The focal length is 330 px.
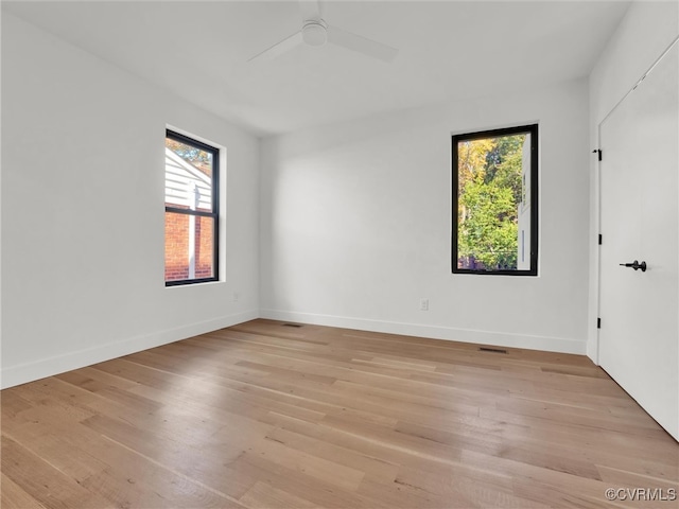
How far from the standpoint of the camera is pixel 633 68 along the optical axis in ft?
7.13

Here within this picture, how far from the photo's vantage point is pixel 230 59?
285 cm

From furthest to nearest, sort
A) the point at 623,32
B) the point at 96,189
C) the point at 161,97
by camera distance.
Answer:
the point at 161,97
the point at 96,189
the point at 623,32

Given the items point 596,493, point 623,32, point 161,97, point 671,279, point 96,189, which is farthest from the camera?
point 161,97

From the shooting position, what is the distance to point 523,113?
3.34 metres

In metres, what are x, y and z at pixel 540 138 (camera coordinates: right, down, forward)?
(2.01, -1.16, 3.25)

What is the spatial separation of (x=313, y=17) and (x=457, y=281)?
2791mm

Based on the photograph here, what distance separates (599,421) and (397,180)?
284 cm

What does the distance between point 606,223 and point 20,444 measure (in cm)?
408

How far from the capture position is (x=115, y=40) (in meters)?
2.61

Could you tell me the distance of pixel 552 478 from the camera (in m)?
1.39

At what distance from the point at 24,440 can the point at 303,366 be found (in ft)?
5.65

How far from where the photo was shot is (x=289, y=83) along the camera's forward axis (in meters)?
3.24

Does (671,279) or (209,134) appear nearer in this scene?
(671,279)

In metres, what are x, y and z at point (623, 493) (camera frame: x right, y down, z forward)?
(1.13, 0.95, 1.30)

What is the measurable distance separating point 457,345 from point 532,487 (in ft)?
7.08

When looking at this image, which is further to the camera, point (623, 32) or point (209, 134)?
point (209, 134)

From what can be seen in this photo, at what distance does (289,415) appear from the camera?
1943 mm

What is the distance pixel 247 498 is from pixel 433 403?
50.1 inches

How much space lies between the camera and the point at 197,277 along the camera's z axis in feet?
13.3

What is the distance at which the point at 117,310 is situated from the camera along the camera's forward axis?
3.00 m

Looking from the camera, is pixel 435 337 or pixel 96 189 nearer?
pixel 96 189

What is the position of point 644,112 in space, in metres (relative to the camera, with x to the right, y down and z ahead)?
(1.92, -0.89, 2.05)
